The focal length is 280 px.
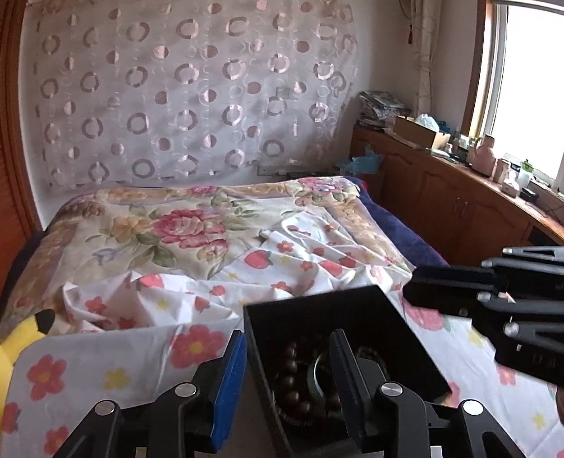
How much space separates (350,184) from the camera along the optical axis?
1.320 meters

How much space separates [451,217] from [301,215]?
0.900 m

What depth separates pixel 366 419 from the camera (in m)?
0.061

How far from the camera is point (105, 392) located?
0.174m

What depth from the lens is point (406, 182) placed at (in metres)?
1.653

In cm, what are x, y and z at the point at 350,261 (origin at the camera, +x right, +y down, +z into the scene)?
(20.2, 9.3, 79.4)

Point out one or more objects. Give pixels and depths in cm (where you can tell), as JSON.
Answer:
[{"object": "greenish ring", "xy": [319, 376]}, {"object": "black open box", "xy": [398, 322], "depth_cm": 21.3}, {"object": "wooden cabinet", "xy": [461, 205], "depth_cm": 127.1}]

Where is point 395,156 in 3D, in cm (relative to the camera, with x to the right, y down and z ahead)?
(75.3, -50.6, 172.7)

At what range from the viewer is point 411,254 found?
92.6cm

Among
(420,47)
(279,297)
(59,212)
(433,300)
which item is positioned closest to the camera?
(433,300)

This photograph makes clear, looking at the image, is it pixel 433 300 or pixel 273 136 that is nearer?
pixel 433 300

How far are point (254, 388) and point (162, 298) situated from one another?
0.390m

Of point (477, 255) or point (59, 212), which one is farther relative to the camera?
point (477, 255)

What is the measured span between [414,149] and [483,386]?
1633 millimetres

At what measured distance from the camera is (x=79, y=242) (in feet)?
2.442

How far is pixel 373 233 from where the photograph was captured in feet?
3.285

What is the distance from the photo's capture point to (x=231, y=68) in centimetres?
159.6

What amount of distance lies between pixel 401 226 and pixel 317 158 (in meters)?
1.162
